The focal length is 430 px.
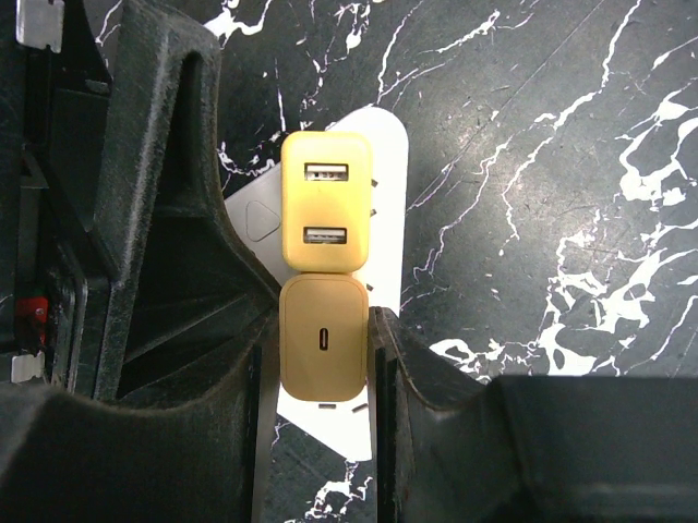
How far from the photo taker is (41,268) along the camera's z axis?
0.364 feet

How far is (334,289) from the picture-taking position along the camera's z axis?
132 mm

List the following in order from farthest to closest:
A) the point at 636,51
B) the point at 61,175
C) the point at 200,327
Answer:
the point at 636,51
the point at 200,327
the point at 61,175

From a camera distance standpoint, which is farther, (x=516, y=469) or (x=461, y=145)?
(x=461, y=145)

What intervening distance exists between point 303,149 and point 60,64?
82mm

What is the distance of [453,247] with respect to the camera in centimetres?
19.4

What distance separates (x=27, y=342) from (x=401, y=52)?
16.9cm

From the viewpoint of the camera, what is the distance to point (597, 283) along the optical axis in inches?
7.26

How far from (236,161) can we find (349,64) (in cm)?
7.0

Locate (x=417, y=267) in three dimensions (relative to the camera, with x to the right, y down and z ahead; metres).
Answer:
(0.031, 0.001, 0.199)

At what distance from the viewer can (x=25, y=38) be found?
0.243 ft

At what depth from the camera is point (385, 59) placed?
0.184 meters

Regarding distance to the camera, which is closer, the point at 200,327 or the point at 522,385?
the point at 522,385

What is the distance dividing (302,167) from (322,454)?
0.556 feet

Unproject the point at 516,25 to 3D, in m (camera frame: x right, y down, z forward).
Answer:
(0.067, -0.097, 0.171)

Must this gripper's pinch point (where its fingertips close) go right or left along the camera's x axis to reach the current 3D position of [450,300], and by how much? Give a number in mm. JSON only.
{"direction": "right", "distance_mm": 55}

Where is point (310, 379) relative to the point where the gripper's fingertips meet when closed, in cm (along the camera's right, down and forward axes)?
(-0.5, 2.0, -1.2)

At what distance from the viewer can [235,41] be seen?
19.6cm

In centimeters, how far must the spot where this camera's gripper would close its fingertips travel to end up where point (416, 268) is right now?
6.5

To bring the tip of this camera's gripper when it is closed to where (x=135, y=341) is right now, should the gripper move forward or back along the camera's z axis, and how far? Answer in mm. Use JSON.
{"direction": "back", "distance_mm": 37}

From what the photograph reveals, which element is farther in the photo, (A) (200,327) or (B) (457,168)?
(B) (457,168)

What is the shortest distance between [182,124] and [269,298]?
78mm

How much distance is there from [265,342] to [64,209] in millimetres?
58

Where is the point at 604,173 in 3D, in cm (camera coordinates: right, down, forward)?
(10.5, -3.8, 17.5)

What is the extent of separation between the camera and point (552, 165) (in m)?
0.179

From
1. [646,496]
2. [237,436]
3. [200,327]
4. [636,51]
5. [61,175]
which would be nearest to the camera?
[646,496]

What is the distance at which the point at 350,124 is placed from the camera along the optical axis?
0.169m
